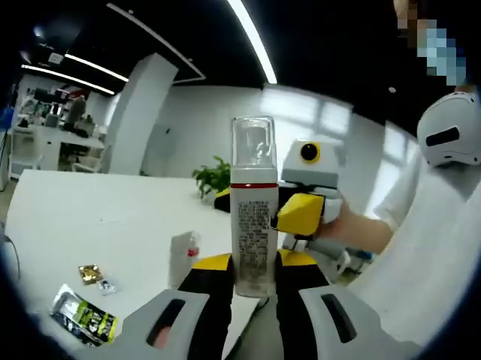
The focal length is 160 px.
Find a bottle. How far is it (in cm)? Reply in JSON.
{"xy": [254, 191], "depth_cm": 8.8}
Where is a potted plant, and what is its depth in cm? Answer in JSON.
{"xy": [214, 179], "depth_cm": 109.0}
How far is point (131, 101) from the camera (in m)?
2.015
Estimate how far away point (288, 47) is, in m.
1.670
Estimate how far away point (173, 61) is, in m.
2.395
